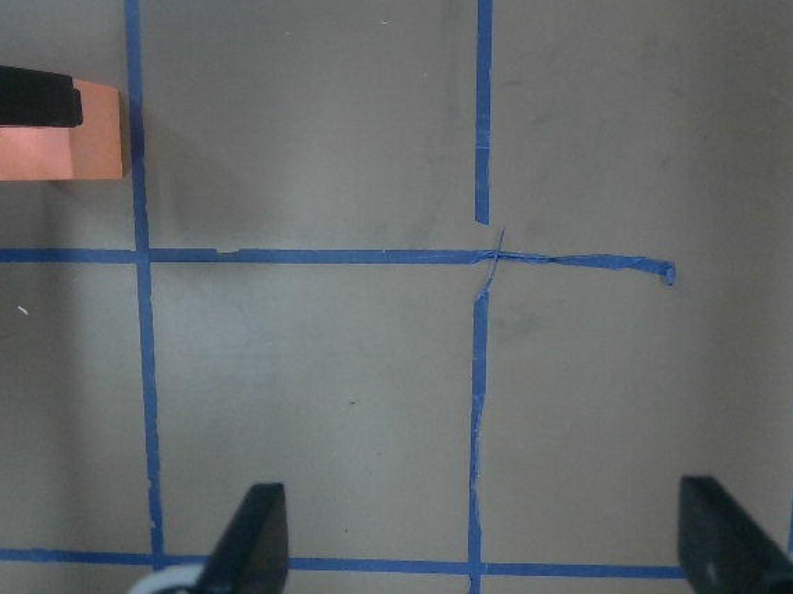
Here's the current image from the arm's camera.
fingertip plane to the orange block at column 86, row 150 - 269 mm
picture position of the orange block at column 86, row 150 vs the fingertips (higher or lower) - higher
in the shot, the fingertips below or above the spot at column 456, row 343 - below
